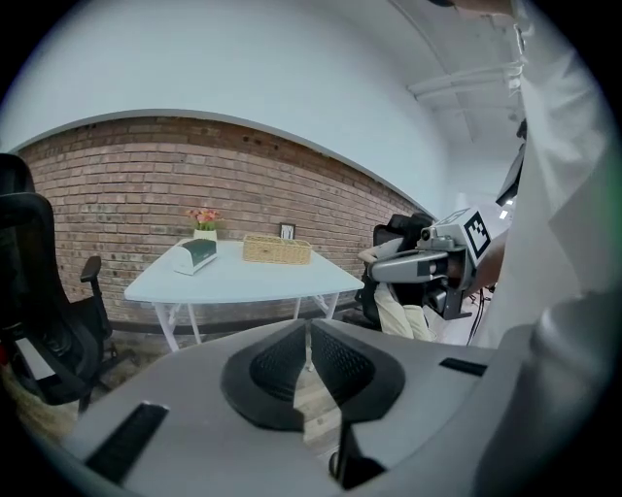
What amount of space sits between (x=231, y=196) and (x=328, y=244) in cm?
81.3

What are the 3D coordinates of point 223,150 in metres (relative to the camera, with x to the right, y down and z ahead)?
(-0.495, -0.565, 0.676)

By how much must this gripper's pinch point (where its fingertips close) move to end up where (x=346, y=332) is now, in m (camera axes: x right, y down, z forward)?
(0.014, -0.004, -0.031)

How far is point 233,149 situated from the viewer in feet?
2.300

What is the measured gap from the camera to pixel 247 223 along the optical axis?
87.2cm

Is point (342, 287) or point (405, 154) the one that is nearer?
point (342, 287)

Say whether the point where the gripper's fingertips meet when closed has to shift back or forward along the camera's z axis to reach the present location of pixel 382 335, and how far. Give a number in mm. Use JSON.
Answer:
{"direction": "back", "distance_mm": 41}

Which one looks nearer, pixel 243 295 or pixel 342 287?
pixel 243 295

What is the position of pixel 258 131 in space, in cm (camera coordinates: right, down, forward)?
(-31.4, -72.1, 72.7)

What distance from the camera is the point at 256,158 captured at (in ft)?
2.556

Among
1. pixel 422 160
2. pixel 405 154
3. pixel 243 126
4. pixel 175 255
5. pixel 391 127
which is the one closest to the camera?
pixel 175 255

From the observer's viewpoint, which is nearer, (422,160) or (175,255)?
(175,255)

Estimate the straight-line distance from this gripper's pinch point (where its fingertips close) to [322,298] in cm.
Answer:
73.2

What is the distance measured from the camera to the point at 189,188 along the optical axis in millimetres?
650

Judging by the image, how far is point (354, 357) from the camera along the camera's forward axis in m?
0.060

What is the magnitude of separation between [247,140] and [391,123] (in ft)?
4.200

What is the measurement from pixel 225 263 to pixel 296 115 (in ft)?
2.897

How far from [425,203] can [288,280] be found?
2168mm

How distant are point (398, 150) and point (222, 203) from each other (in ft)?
5.277

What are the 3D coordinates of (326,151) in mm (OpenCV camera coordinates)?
(112, -661, 885)

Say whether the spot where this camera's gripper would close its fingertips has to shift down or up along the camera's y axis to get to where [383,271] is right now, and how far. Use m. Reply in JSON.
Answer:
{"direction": "up", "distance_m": 0.025}

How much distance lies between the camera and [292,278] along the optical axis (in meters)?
0.521

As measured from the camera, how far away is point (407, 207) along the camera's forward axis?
1.710m

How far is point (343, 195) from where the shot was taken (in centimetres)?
116.1

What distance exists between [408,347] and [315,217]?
1.080 metres

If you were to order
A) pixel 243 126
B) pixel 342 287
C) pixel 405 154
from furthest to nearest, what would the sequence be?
pixel 405 154
pixel 243 126
pixel 342 287

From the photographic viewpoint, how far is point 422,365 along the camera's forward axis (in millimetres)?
40
